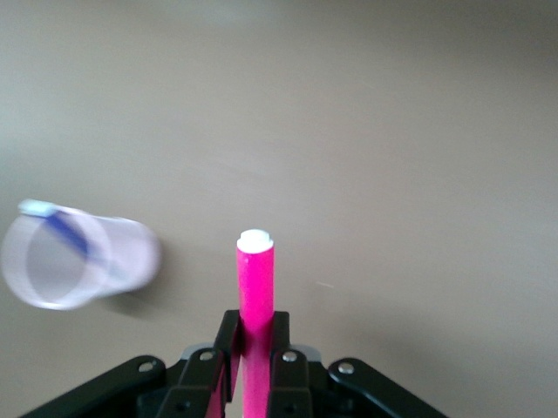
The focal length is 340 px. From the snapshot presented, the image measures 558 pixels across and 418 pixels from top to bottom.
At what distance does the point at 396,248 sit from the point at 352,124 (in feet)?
0.457

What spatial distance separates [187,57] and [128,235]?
21.9 cm

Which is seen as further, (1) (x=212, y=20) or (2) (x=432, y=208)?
(1) (x=212, y=20)

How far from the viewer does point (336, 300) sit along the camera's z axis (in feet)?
1.148

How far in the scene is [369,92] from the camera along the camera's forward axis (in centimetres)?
36.2

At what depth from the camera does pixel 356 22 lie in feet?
1.213

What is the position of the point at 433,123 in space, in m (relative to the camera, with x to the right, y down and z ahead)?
(0.159, -0.091, 0.350)

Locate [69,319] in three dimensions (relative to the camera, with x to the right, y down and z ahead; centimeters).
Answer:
(-24.8, 12.8, 39.1)

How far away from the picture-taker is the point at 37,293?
0.927 feet

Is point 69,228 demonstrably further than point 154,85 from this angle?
No

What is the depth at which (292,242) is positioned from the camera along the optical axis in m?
0.361

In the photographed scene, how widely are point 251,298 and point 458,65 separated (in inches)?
13.59

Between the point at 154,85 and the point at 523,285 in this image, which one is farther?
the point at 154,85

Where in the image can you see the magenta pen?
(256,300)

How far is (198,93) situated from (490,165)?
32.5 centimetres

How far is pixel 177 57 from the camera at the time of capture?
398mm

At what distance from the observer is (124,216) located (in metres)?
0.391

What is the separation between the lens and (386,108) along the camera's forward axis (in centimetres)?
35.8
